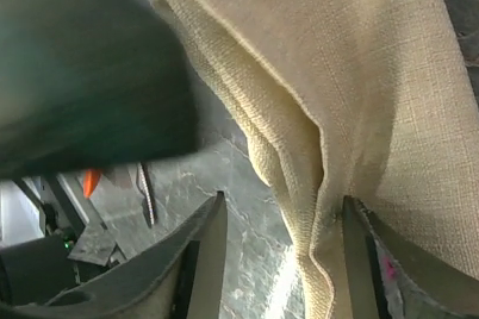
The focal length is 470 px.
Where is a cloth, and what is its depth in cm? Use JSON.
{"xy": [308, 8], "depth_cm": 12.5}
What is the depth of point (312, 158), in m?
0.14
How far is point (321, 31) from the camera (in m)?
0.13
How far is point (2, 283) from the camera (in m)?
0.36
